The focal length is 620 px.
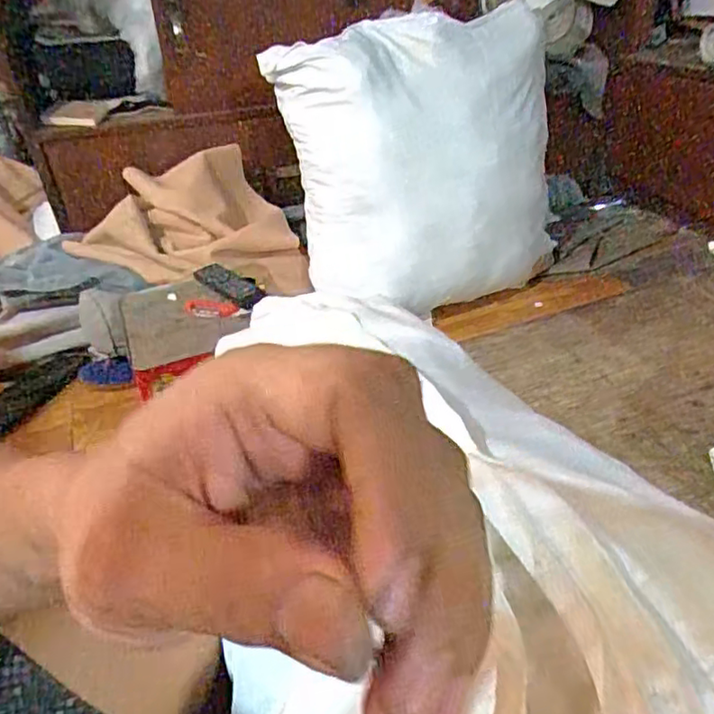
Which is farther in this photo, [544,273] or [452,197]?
[544,273]

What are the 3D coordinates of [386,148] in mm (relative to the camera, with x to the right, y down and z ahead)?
(51, -360, 1058)

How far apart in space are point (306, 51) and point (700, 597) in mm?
1030

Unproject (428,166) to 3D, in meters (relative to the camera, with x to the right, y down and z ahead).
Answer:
(0.128, -0.341, 1.094)

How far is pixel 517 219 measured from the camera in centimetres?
122.7

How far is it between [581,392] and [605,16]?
0.976 metres

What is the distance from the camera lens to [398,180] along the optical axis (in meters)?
1.098

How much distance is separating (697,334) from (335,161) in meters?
0.773

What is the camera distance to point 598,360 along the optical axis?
114.0cm

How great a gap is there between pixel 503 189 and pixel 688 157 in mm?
679

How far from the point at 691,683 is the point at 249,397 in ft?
0.559

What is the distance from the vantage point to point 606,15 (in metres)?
1.437

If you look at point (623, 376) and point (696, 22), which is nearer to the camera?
point (623, 376)

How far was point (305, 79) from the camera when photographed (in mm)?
1037

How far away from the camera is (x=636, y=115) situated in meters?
1.551

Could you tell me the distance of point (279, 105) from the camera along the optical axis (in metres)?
1.103

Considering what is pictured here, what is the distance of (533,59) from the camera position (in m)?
1.169

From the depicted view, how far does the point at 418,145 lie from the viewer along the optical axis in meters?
1.068

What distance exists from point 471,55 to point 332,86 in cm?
26.2

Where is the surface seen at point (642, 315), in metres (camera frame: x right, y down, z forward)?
(0.592, -0.085, 1.256)

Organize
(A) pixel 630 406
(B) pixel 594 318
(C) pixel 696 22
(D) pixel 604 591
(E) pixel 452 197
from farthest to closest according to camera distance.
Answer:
(C) pixel 696 22 → (B) pixel 594 318 → (E) pixel 452 197 → (A) pixel 630 406 → (D) pixel 604 591

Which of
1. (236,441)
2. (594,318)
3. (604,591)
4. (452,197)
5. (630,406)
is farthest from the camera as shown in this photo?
(594,318)

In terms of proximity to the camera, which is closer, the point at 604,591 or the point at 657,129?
the point at 604,591
